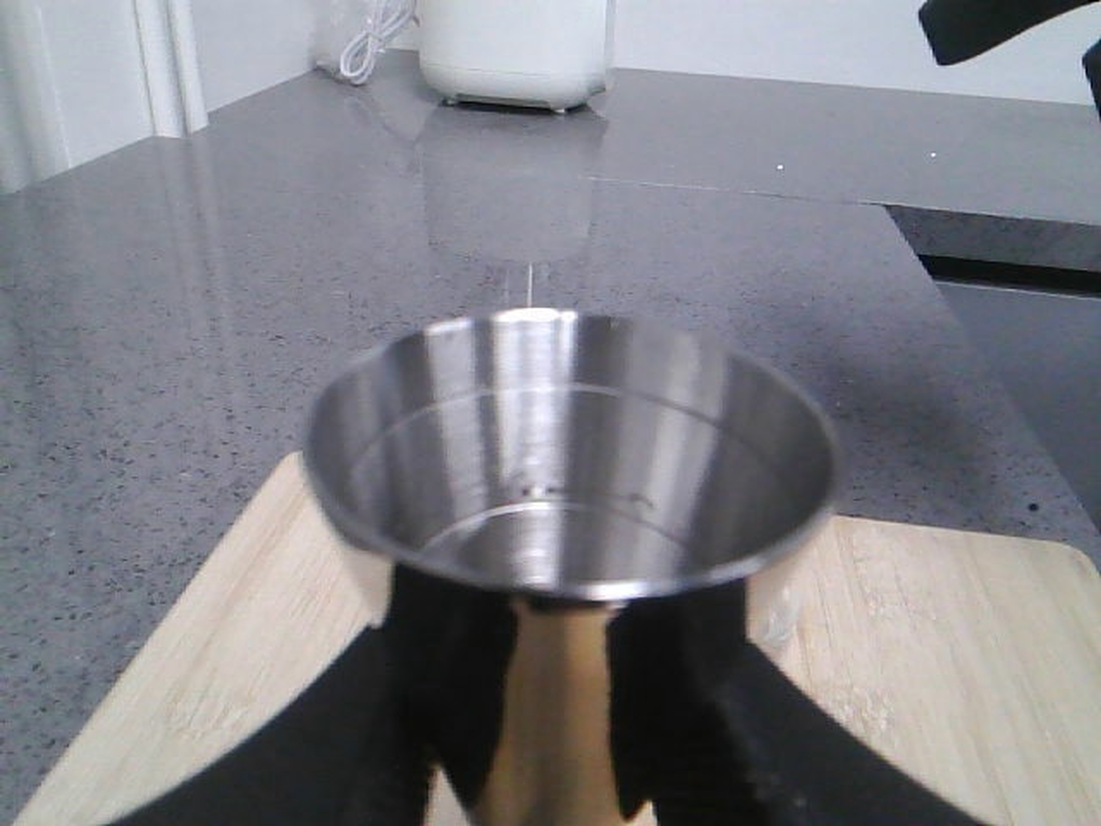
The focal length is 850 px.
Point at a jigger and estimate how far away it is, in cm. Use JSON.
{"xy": [594, 494], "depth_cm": 9.8}
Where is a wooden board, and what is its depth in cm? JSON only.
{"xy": [950, 644], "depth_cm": 24.6}
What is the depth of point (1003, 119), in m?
1.053
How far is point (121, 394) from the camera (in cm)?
36.9
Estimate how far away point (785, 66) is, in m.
1.181
